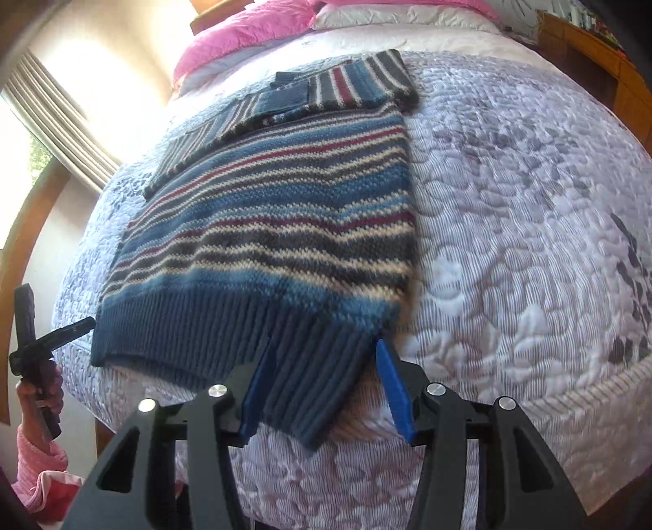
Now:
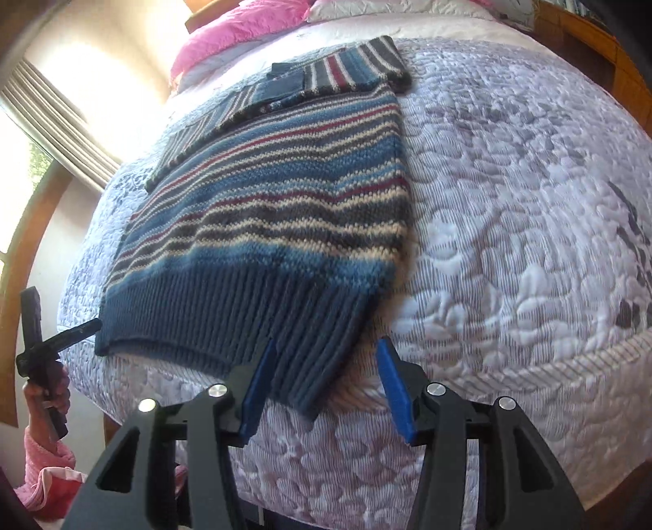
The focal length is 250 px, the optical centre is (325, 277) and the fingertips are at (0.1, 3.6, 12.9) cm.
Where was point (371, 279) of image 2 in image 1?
[376, 320]
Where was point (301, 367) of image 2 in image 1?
[304, 399]
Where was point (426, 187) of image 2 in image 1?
[432, 221]
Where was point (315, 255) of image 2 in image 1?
[318, 290]
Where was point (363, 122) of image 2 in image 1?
[369, 144]
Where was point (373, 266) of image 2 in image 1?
[377, 307]
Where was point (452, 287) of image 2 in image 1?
[453, 327]
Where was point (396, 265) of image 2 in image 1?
[401, 306]
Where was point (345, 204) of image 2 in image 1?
[350, 236]
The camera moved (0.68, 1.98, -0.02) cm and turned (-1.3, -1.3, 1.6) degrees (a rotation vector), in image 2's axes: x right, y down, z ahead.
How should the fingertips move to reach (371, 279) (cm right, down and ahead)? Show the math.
Same point in image 1: (376, 320)
Lens distortion: small
With the camera's turn undone = (376, 320) rotated by (1.3, 1.3, -1.6) degrees = (383, 313)
Parallax in y = 313 - 279 = 34 px
Pixels from centre = 313 - 277 = 36 px
Depth = (focal length * move down - pixels from centre * move ahead) / parallax = (250 * 1.98 - 36 * (-0.02)) / 34 = (495 - (-0.72)) / 34 = 495.72 / 34 = 14.6 cm
Right of the camera = (x - centre x) * depth / focal length = (371 - 325) * 14.6 / 250 = 2.7 cm
Down from the camera = (y - centre y) * depth / focal length = (279 - 277) * 14.6 / 250 = 0.1 cm
Offset = (right, down, depth) - fingertips = (2.7, 0.1, 14.6) - (0.1, 3.6, 12.9) = (2.6, -3.5, 1.7) cm
Between the fingers? no
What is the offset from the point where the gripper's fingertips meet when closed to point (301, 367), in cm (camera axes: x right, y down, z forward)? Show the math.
Same point in image 1: (304, 399)
Lens distortion: too large to triangulate
Estimated depth: about 15.4 cm
Right of the camera: about -1.5 cm
Down from the camera: about 5.8 cm
Offset = (right, down, depth) - fingertips = (-1.5, 5.8, 15.4) - (0.1, 3.6, 12.9) = (-1.6, 2.2, 2.5) cm
Between the fingers? no
